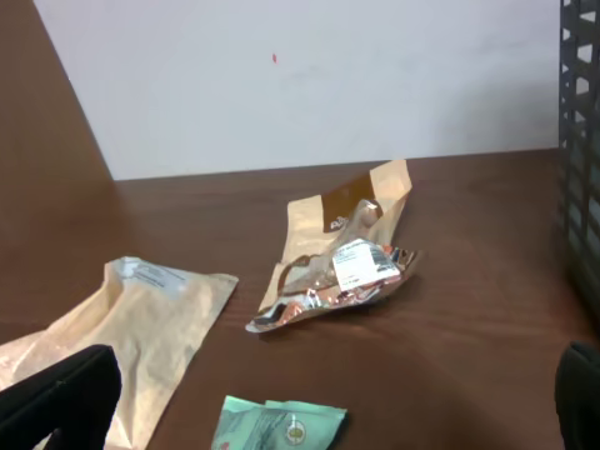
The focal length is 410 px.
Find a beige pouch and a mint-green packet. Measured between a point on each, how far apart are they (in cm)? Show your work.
Beige pouch: at (149, 314), depth ≈ 34.8 cm
Mint-green packet: at (274, 425), depth ≈ 23.2 cm
Gap in the image plane ≈ 12.4 cm
Depth gap = 34.8 - 23.2 = 11.6 cm
Total distance = √(gap in the image plane² + depth gap²) = √(12.4² + 11.6²) = 17.0 cm
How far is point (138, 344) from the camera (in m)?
0.33
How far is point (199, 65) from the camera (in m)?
0.60
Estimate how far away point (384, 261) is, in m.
0.33
